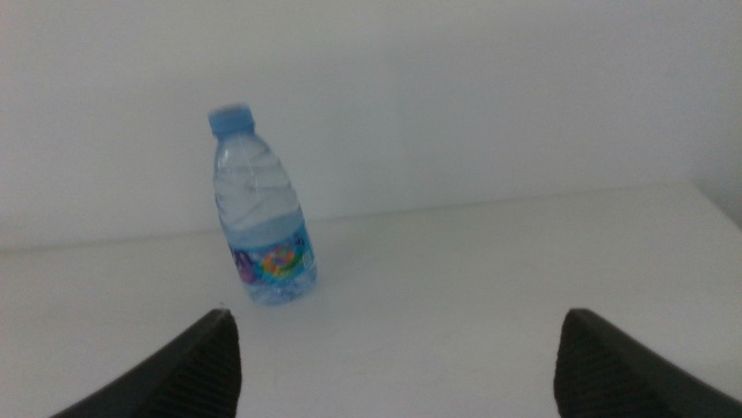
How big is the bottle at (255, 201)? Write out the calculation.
Real size ≈ 16.6 cm
Endpoints: (224, 108), (288, 300)
Size in the image = √((288 − 224)² + (300 − 108)²) = 202 px
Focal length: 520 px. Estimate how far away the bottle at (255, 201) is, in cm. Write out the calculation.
Depth = focal length × real size / size in the image = 520 × 16.6 / 202 = 42.7 cm
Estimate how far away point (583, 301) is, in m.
0.390
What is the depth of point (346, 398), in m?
0.342
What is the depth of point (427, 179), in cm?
55.2
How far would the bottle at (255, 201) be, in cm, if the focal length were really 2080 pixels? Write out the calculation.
Depth = focal length × real size / size in the image = 2080 × 16.6 / 202 = 170.9 cm
